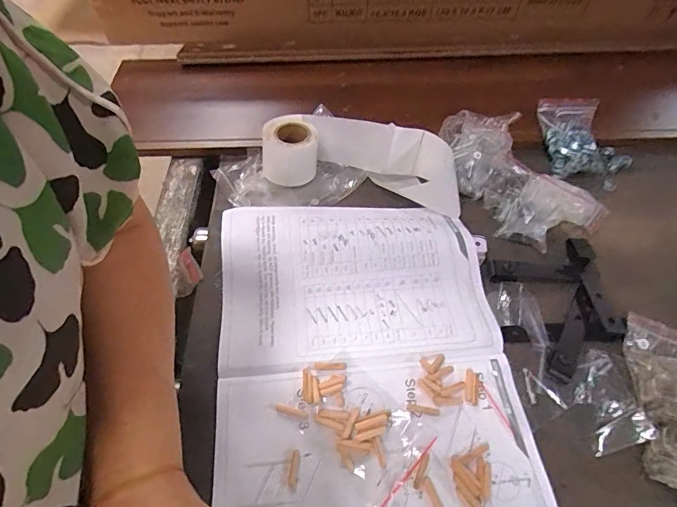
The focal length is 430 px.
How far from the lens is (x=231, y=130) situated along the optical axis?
629 millimetres

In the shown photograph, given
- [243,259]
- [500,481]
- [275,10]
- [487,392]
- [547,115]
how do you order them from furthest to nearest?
[275,10] > [547,115] > [243,259] > [487,392] > [500,481]

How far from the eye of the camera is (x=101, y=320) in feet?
0.878

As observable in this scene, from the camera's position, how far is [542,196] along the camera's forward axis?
0.542 meters

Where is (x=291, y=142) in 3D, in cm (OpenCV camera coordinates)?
(-5.9, -13.9, 53.8)

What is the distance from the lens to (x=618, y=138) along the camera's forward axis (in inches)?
26.35

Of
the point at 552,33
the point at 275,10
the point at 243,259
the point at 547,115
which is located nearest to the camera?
the point at 243,259

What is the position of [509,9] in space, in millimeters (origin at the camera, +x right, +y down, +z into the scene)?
(310, -447, 809)

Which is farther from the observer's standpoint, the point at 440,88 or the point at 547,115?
the point at 440,88

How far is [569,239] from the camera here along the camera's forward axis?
0.527 m

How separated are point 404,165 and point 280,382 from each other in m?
0.326

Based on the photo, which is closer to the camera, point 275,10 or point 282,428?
point 282,428

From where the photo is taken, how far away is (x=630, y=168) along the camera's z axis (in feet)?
2.093

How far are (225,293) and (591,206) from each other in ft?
1.464

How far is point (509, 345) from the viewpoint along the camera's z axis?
44.8cm

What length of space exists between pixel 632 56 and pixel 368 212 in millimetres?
612

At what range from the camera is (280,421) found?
39.8cm

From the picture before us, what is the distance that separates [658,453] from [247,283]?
0.407 meters

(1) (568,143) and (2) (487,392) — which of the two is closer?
(2) (487,392)

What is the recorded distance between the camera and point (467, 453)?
0.389 metres

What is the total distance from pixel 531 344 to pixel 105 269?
395 mm

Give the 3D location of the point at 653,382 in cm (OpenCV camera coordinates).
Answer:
(29.2, 12.0, 41.7)

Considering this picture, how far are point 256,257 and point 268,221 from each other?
0.047 meters
